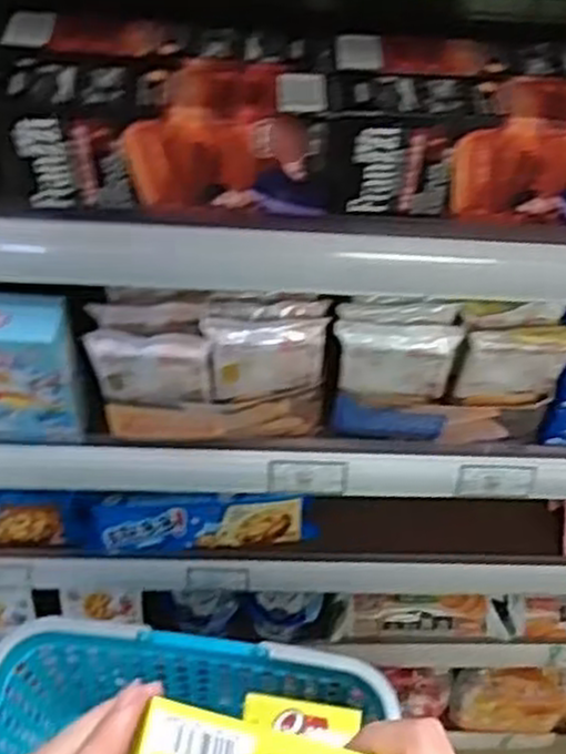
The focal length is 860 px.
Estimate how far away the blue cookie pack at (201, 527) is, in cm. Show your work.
Edges: (89, 523), (311, 524)
Actual size ≈ 22.5 cm
Size in the image = sqrt((311 - 89)^2 + (524 - 523)^2) = 222 px
Depth = focal length * actual size / size in the image = 860 * 22.5 / 222 = 87.2 cm
